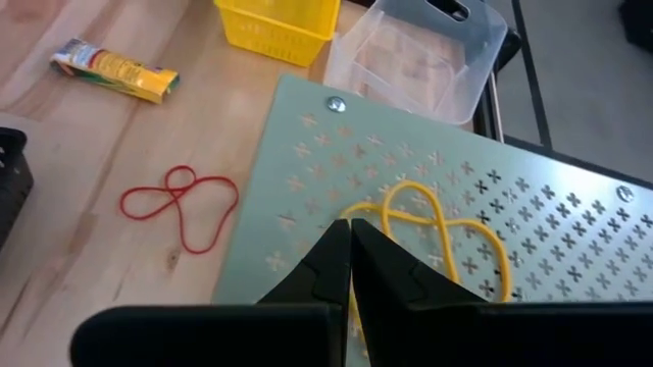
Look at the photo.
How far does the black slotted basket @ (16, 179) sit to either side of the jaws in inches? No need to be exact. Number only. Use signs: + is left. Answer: 8
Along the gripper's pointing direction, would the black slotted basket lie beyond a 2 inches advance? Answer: yes
